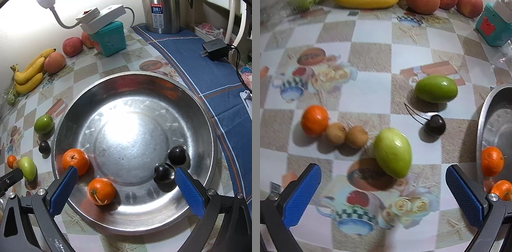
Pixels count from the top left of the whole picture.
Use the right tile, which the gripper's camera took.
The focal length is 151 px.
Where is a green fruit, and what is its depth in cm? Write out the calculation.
Position in the image: (393, 152)
Opposite edges: (382, 130), (405, 176)
Size in the image = √((405 − 382)² + (176 − 130)²) = 51 px
Real size ≈ 5.2 cm
Depth = focal length × real size ÷ size in the image = 151 × 5.2 ÷ 51 = 15.4 cm
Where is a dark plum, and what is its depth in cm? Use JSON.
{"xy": [435, 125], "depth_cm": 16.8}
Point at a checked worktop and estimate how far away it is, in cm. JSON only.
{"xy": [369, 95], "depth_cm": 19.5}
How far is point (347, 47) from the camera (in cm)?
21.7
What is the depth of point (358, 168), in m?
0.167
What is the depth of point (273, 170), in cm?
15.7
